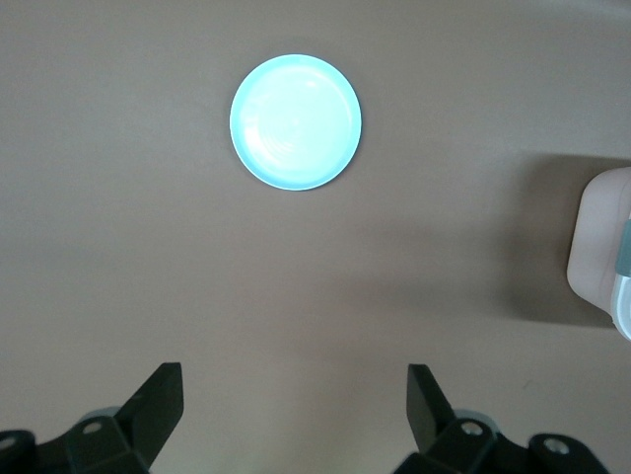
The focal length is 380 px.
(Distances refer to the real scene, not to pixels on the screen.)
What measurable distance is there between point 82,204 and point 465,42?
610mm

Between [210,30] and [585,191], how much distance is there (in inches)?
23.06

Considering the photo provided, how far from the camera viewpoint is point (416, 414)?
14.0 centimetres

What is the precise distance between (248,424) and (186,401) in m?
0.109

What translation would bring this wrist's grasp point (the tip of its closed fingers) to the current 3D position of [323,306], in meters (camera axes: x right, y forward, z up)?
(0.018, 0.432, -0.039)

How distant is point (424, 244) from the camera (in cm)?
57.8

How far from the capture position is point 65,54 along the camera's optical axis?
0.543 m

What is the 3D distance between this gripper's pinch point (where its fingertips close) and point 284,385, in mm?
489

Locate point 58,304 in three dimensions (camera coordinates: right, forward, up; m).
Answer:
(-0.414, 0.603, -0.101)

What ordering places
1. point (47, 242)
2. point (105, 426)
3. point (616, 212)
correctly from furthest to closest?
1. point (47, 242)
2. point (616, 212)
3. point (105, 426)

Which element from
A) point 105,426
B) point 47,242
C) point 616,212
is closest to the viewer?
point 105,426

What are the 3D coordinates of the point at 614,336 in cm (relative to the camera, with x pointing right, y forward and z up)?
(46.6, 59.6, -14.9)

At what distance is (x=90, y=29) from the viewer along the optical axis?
1.760 feet

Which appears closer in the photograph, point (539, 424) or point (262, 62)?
point (262, 62)

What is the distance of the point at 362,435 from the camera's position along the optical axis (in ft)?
2.074

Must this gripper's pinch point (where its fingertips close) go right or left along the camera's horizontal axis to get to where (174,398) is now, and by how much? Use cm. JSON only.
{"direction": "left", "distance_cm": 4.4}

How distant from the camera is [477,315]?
0.595m

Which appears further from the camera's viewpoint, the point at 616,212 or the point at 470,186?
the point at 470,186

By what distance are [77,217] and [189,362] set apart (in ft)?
0.935

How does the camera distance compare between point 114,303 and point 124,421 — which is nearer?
point 124,421

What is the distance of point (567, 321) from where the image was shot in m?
0.594

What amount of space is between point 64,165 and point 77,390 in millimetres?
366

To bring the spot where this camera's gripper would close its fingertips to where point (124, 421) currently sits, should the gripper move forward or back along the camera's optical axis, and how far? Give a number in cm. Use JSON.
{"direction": "back", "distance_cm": 5.0}

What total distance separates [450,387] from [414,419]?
540 millimetres

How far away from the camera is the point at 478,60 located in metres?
0.535

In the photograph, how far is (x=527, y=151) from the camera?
1.816 feet

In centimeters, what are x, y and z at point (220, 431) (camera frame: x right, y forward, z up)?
(-16.5, 63.5, -31.7)
